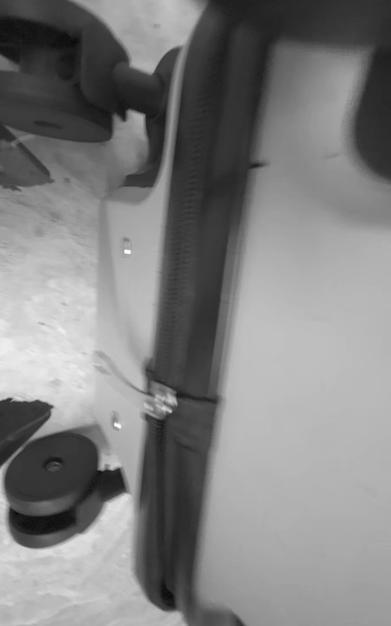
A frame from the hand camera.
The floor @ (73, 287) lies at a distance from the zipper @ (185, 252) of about 12.4 cm.
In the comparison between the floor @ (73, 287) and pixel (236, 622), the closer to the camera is pixel (236, 622).
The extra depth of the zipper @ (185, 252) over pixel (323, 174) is 3.3 cm.
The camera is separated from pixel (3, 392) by 20.4 cm.
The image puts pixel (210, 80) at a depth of 8.6 cm.
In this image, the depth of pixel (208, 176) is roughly 9.3 cm.
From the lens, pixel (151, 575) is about 15.0 cm away.
